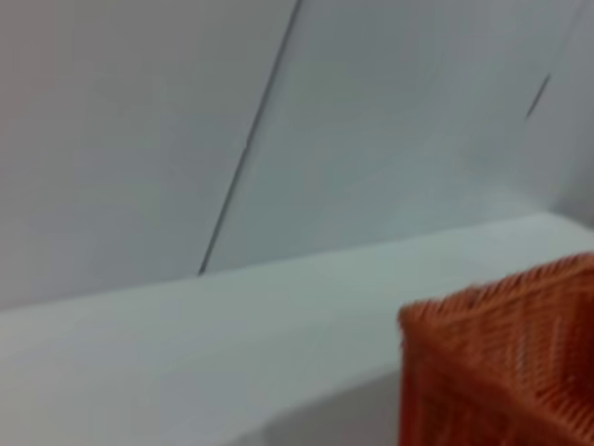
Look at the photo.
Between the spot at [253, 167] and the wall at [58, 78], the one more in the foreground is the wall at [58, 78].
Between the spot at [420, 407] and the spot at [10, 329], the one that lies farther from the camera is the spot at [10, 329].
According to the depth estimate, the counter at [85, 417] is 38 centimeters from the camera.
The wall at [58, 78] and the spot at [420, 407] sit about 22 centimeters from each other.
